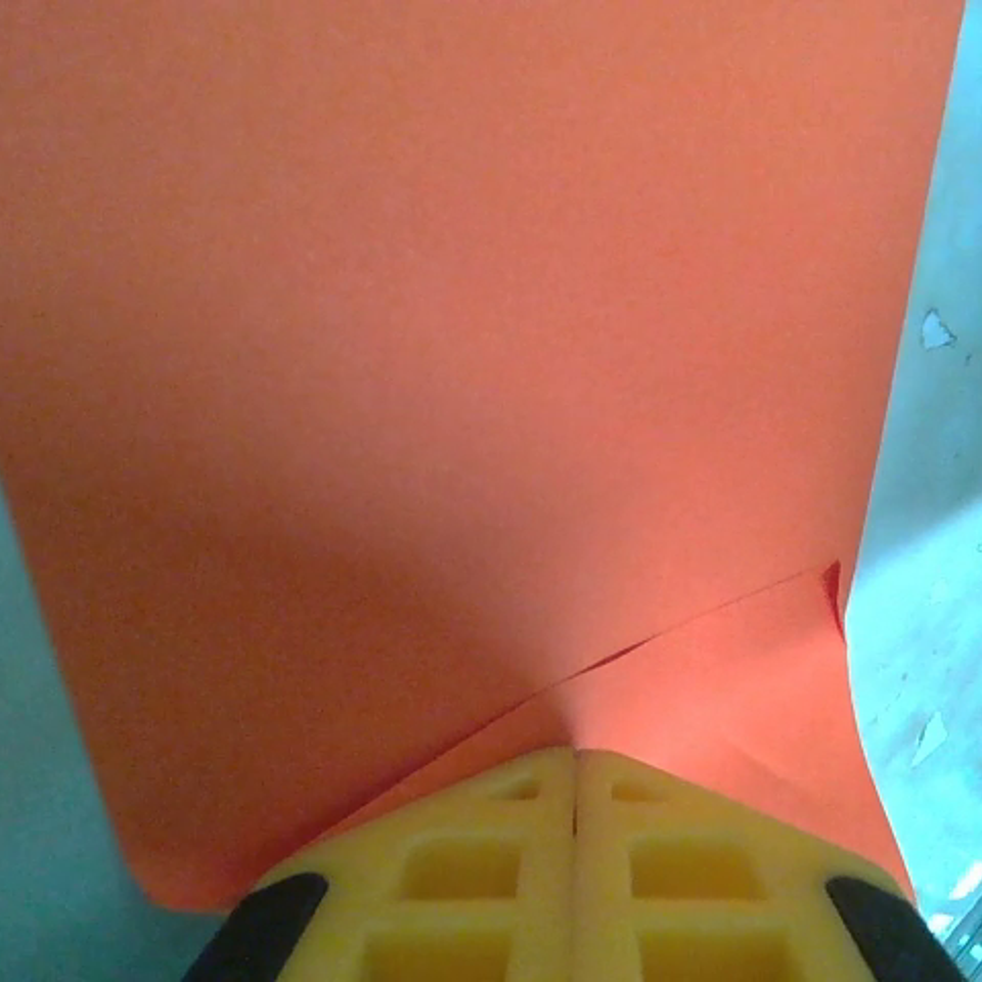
In a list sorted by decreasing x-coordinate, would an object exactly at the image centre come after or before the white fleck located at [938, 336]? after
To push the white fleck off the nearer of the photo's left and right edges, which side of it do I poke, left or right? left
